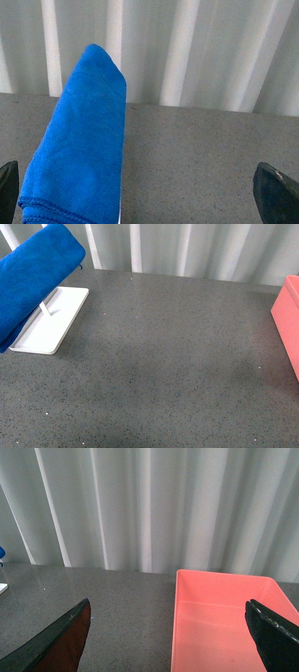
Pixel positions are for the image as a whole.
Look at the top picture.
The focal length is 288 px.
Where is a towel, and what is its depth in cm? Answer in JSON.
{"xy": [78, 153], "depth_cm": 31.2}
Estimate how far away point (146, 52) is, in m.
0.664
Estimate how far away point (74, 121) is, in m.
0.347
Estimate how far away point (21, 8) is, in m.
0.641
